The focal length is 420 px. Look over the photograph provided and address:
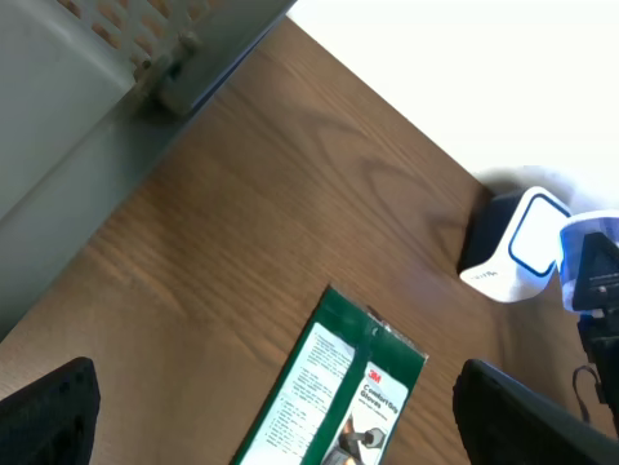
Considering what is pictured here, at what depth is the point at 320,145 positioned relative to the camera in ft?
1.546

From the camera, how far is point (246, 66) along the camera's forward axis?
1.468 ft

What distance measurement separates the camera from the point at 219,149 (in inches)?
16.19

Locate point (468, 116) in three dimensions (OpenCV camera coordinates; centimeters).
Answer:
(18.8, -13.7, 51.2)

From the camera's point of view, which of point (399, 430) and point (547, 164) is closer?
point (399, 430)

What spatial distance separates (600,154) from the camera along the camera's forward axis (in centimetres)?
48.5

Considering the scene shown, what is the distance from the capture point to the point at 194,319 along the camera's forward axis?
0.365m

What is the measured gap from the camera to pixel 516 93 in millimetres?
462

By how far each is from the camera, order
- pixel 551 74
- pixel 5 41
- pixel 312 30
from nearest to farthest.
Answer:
pixel 5 41
pixel 551 74
pixel 312 30

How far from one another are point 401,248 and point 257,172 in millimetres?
193

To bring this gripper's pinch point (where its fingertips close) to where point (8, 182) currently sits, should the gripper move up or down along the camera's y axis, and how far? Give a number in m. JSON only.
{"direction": "up", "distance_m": 0.073}

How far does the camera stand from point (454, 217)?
550 millimetres

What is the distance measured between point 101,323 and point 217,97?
0.798 ft

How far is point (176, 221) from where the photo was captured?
375 mm

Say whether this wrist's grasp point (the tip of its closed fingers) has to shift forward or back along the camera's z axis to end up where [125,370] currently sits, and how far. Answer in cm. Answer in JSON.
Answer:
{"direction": "forward", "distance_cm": 23.6}

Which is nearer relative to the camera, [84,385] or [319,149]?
[84,385]

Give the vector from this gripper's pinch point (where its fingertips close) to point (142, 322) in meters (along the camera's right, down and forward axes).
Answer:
(-0.133, 0.042, 0.249)

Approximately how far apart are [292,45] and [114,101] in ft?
0.717

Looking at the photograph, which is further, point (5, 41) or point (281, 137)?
point (281, 137)

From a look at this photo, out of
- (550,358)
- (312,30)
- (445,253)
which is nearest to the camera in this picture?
(312,30)

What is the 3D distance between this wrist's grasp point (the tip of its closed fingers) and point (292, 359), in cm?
31.6

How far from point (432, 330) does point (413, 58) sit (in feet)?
1.010

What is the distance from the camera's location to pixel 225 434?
1.175ft

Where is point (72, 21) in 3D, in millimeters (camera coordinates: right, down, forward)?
(-205, -183, 345)

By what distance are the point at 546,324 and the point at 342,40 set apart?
1.517 feet

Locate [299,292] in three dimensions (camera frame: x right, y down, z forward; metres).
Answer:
(-0.011, 0.060, 0.421)

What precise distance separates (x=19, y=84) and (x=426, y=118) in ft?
1.444
